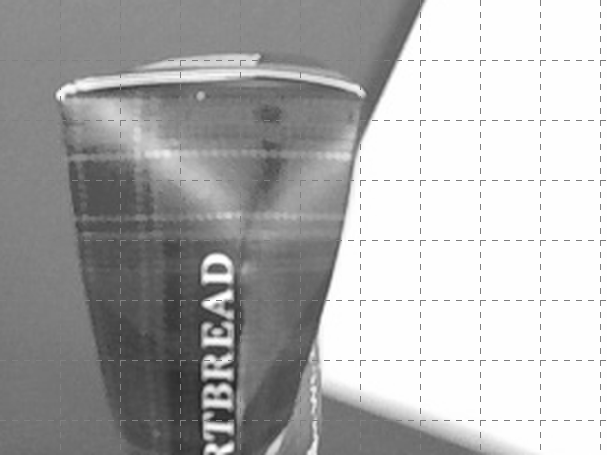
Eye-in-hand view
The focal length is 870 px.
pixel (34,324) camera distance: 19.1 inches
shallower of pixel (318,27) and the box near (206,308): the box near (206,308)
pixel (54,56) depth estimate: 17.6 inches
